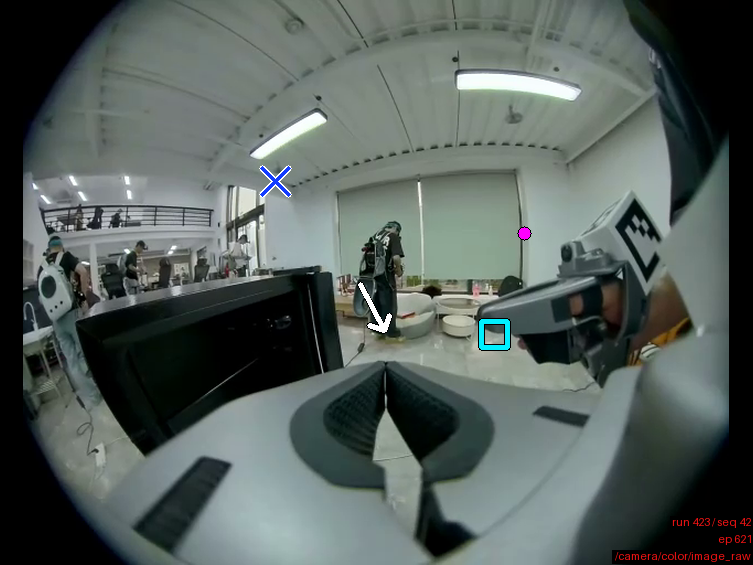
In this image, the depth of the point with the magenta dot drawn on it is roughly 223 cm.
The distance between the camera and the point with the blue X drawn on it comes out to 294 cm.
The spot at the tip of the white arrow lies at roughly 214 cm from the camera.
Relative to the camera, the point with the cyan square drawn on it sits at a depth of 203 cm.
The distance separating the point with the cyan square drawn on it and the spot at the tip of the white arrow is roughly 158 cm.
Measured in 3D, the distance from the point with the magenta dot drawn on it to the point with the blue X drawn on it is 494 cm.
